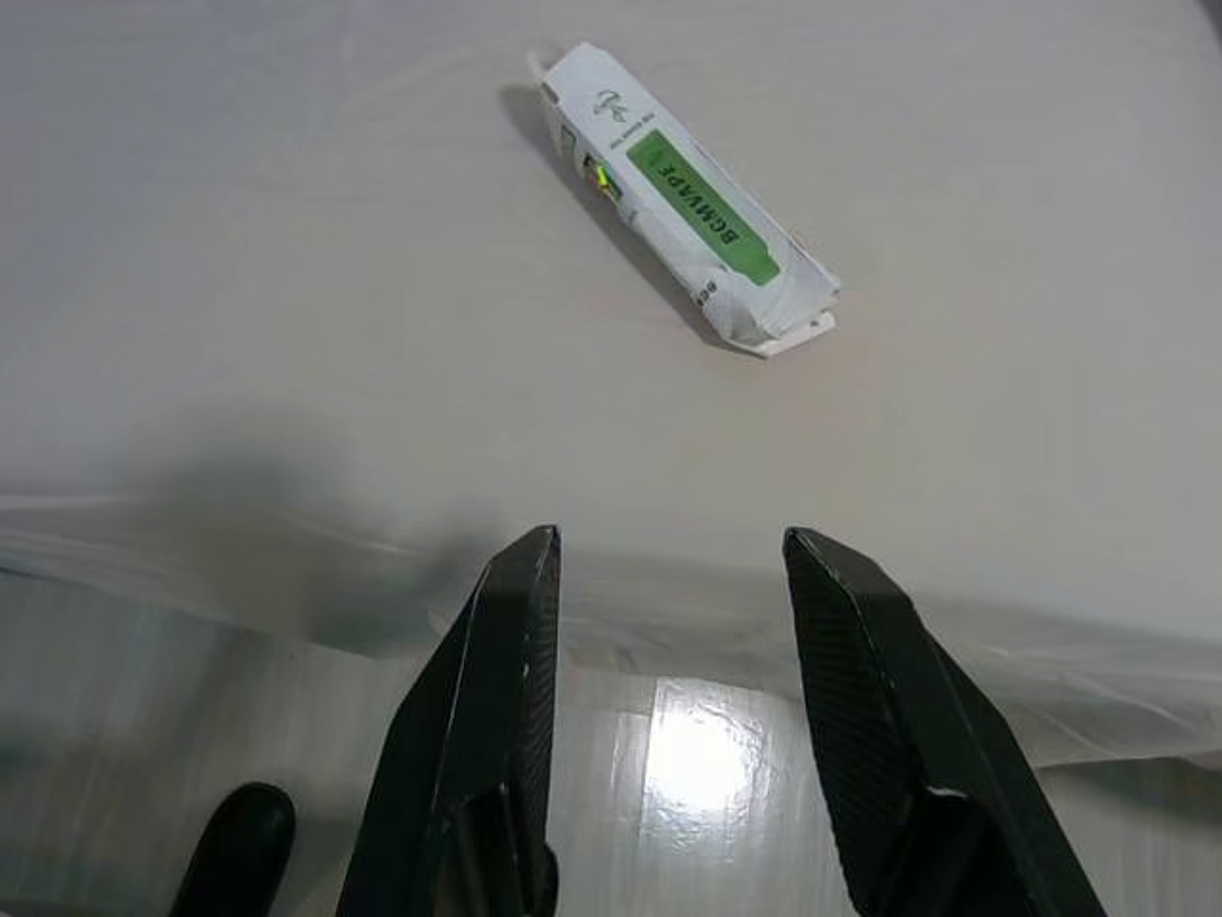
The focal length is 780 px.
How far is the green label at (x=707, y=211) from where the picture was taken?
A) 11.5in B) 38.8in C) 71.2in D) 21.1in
A
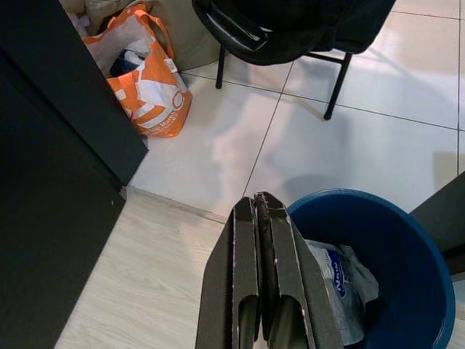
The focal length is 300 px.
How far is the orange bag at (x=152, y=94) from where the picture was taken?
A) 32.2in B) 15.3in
A
